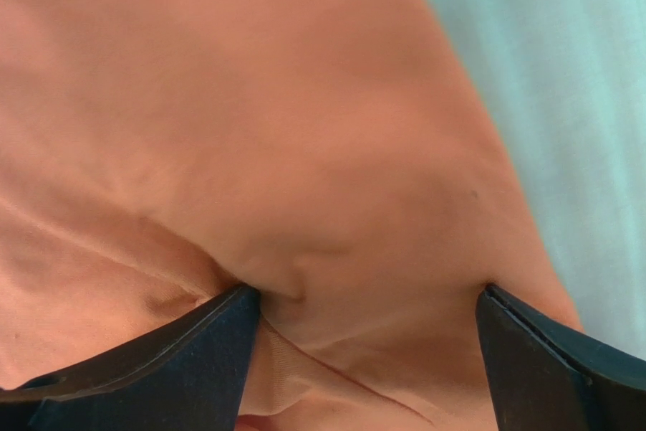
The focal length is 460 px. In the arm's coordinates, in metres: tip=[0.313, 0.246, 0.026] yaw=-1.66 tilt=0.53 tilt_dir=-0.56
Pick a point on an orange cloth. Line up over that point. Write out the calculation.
Orange cloth: at (186, 138)
Going straight down, the gripper lands at: (363, 293)
Error right in the picture ≈ -0.047 m
Error up in the picture ≈ 0.052 m
Picture right, in the arm's axes = (cos(yaw), sin(yaw)) = (cos(-1.66), sin(-1.66)) = (-0.089, -0.996)
Picture up, in the arm's axes = (-sin(yaw), cos(yaw)) = (0.996, -0.089)
Move = error right · picture right + error up · picture up = -0.047 · (-0.089, -0.996) + 0.052 · (0.996, -0.089) = (0.056, 0.042) m
Goal = tip + move = (0.313, 0.246) + (0.056, 0.042) = (0.369, 0.288) m
Length of the move = √(0.056² + 0.042²) = 0.070 m
Lined up before moving (within 0.02 m)? 0.070 ≥ 0.02, so no
